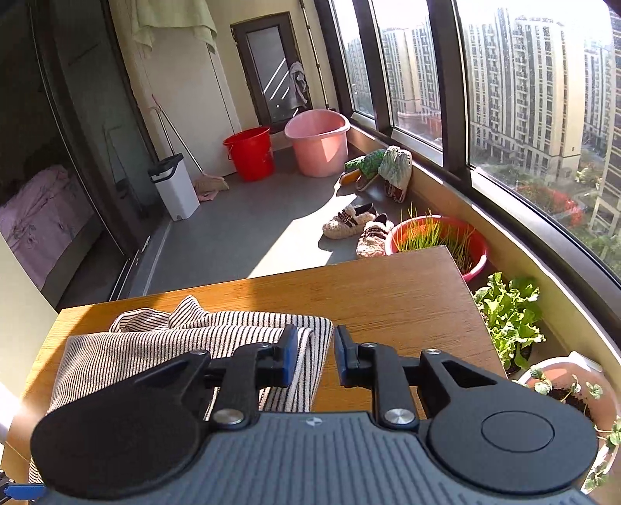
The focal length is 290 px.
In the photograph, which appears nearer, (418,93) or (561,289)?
(561,289)

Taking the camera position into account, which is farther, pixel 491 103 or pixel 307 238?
pixel 307 238

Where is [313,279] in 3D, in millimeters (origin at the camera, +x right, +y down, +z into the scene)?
(-3, 14, 291)

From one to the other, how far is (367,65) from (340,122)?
0.47m

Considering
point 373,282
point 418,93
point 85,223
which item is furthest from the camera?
point 85,223

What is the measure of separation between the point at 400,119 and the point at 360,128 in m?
0.43

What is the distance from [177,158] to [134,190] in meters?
0.49

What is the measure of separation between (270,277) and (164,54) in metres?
2.13

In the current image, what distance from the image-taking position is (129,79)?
1.48m

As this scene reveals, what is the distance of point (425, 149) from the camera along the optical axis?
119.0 centimetres

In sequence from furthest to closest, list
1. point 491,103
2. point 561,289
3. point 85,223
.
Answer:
point 85,223 → point 491,103 → point 561,289

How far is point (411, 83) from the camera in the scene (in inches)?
44.41

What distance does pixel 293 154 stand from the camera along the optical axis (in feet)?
6.76

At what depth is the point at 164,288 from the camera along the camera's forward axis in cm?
121.8

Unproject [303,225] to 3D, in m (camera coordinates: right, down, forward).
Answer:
(-0.059, -0.185, 1.358)

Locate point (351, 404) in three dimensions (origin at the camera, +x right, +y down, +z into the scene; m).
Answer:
(0.024, 0.098, 0.187)

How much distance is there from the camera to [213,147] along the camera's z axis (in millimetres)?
1947

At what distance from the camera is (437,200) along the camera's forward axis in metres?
1.08

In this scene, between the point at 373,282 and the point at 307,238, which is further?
the point at 307,238

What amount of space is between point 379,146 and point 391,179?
378 millimetres

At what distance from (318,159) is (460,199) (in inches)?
39.14

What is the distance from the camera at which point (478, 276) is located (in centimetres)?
79.4

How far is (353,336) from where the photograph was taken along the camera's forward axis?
0.23 meters
